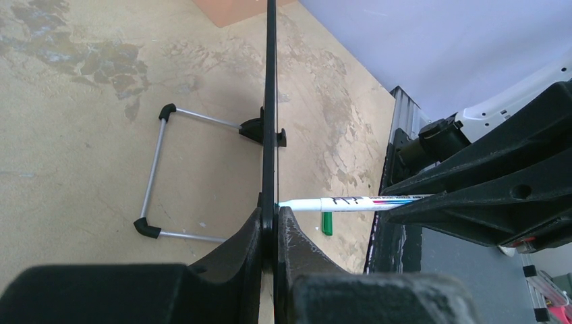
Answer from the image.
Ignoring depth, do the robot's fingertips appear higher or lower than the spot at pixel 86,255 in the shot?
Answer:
higher
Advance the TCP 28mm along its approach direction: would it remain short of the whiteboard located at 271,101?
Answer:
yep
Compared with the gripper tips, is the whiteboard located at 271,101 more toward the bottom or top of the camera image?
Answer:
top
